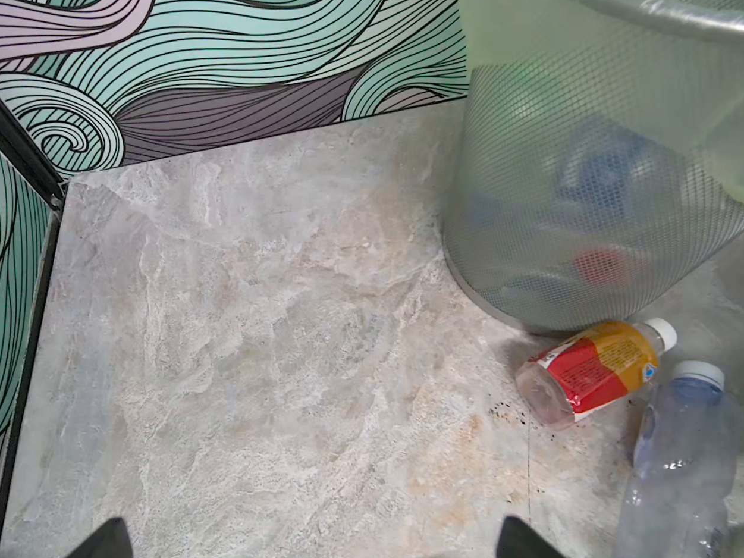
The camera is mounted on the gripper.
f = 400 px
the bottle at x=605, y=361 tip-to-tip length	14.1 cm.
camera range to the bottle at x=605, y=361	32.6 cm.
